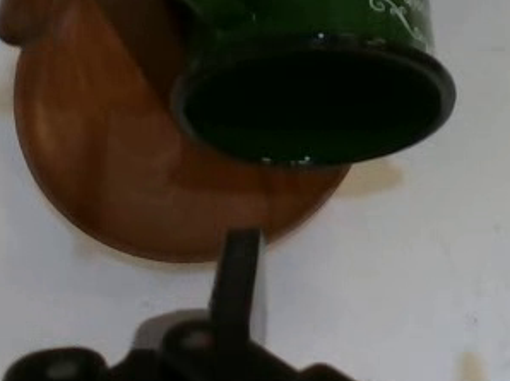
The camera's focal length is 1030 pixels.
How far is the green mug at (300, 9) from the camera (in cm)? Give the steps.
Physical size ≈ 7.5 cm
Edges: (192, 15), (427, 2)
Apparent size = sqrt((427 - 192)^2 + (15 - 2)^2) = 235 px
Depth = focal length * physical size / apparent size = 1030 * 7.5 / 235 = 32.9 cm
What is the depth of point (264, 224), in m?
0.409
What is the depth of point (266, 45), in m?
0.304
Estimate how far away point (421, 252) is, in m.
0.411
